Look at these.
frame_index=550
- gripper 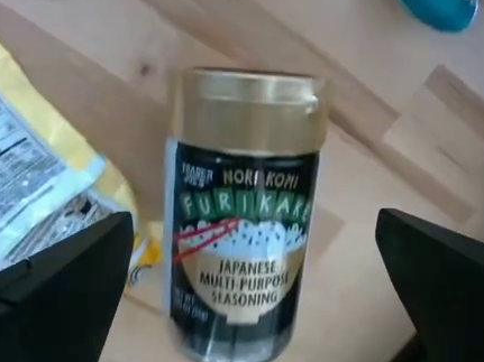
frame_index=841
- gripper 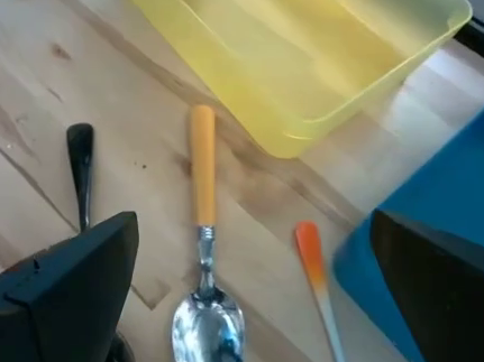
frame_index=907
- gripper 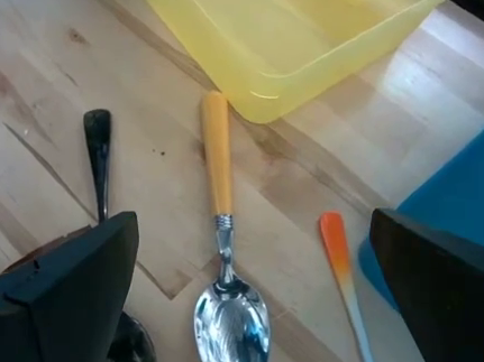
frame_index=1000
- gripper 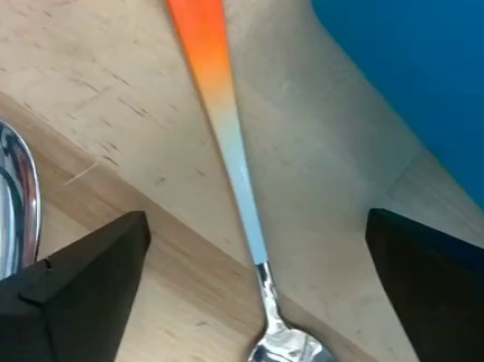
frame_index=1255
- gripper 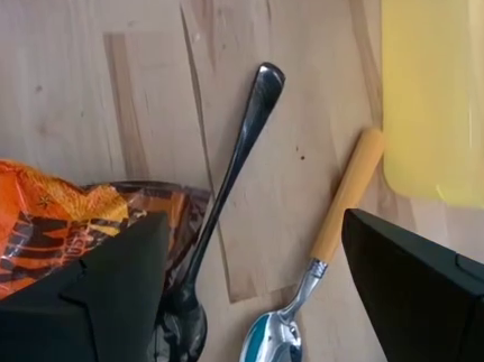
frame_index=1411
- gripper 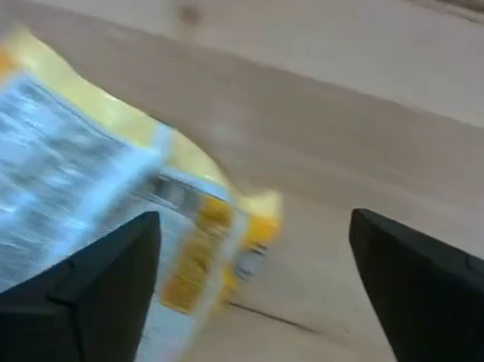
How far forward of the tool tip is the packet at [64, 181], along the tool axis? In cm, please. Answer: 1.1 cm
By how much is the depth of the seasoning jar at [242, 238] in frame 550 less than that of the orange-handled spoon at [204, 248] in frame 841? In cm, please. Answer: 10.8 cm
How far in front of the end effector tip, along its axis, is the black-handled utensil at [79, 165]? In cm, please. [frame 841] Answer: 13.9 cm
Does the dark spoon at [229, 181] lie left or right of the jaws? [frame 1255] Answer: left
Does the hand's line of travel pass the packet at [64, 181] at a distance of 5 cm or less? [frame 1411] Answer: no
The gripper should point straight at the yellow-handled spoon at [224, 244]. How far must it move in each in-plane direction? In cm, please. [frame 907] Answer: left 1.4 cm / down 6.6 cm
